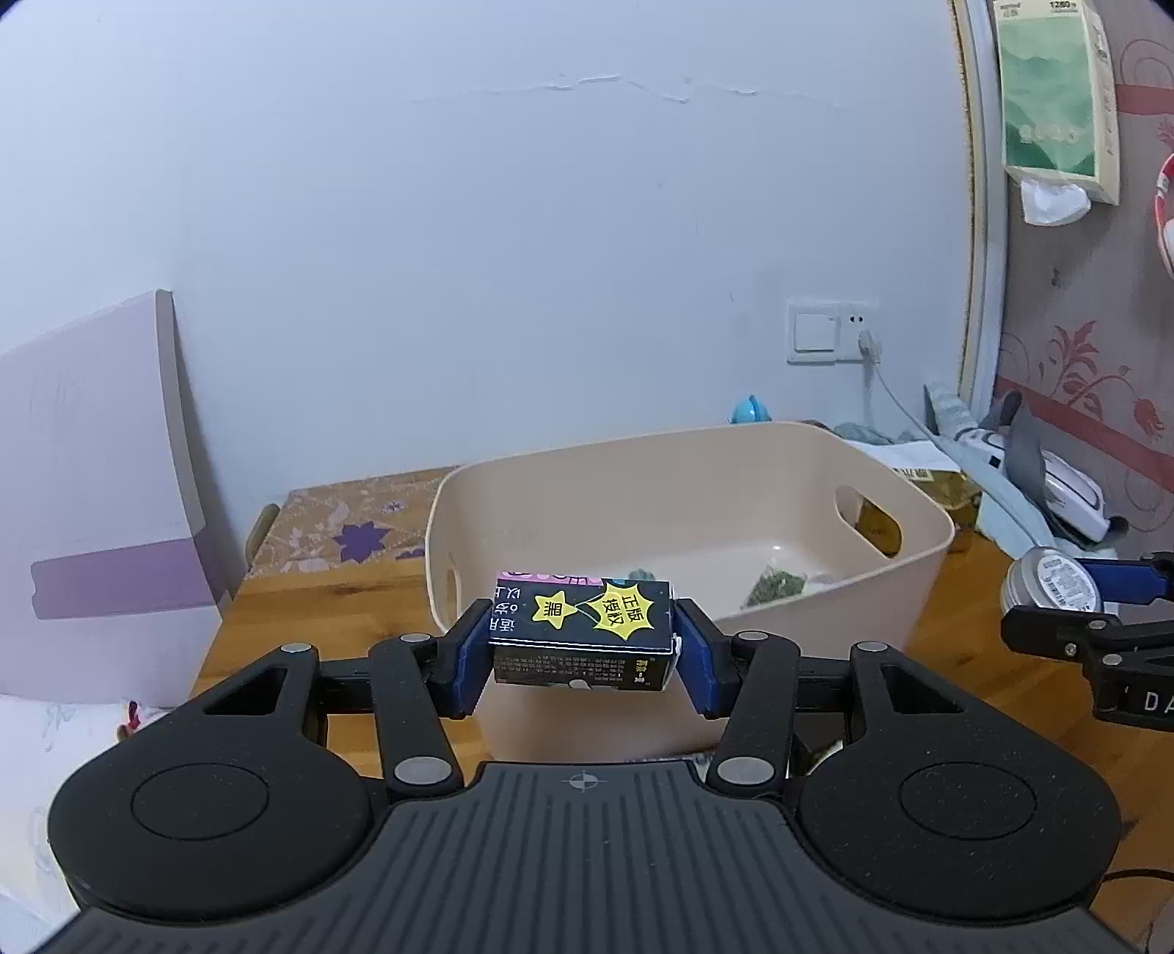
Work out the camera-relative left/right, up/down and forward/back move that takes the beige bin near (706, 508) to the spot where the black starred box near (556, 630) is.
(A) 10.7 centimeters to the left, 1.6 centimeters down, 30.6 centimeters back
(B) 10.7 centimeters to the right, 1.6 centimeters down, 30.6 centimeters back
(A) 10.7 centimeters to the left, 1.6 centimeters down, 30.6 centimeters back
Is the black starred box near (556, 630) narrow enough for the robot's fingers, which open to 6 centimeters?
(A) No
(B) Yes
(B) Yes
